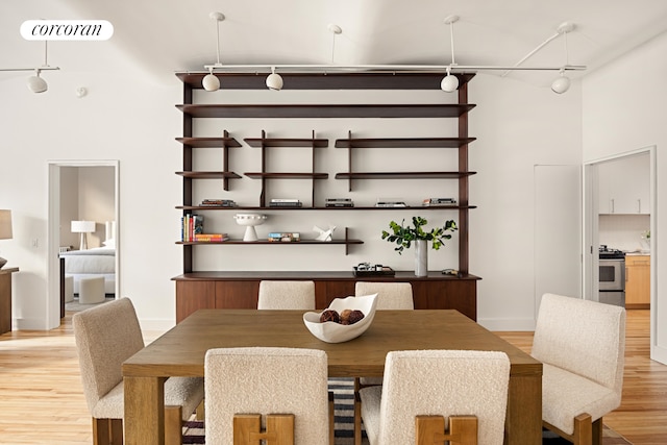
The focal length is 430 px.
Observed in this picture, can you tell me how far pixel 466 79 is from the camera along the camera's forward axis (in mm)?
4500

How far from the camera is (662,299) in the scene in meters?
3.87

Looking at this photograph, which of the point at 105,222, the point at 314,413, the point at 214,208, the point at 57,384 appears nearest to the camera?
the point at 314,413

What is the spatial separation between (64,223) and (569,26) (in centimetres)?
967

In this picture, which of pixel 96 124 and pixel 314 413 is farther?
pixel 96 124

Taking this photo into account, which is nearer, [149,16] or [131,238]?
[149,16]

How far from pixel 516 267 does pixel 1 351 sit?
5.43 m

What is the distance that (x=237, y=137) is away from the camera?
193 inches

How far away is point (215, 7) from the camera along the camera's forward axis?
346 centimetres

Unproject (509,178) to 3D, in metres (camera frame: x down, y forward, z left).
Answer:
(-0.50, 4.98, -2.02)

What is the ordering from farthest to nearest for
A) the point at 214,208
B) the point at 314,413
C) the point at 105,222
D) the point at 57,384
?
the point at 105,222 > the point at 214,208 > the point at 57,384 > the point at 314,413

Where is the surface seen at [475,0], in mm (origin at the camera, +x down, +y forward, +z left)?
(-1671, 3264, -1071)

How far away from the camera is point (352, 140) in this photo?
4.51 m

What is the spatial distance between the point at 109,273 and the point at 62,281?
1.26 meters

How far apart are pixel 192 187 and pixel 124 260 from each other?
1.16 m

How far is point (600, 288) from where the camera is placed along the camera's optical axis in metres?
6.04

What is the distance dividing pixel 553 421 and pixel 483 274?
3.16 meters

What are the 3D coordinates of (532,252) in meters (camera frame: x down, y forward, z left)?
(0.35, 4.98, -2.28)

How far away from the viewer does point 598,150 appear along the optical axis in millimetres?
4719

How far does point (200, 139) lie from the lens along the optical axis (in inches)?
175

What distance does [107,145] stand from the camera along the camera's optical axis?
5.01 metres

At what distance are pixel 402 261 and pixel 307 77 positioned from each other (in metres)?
2.24
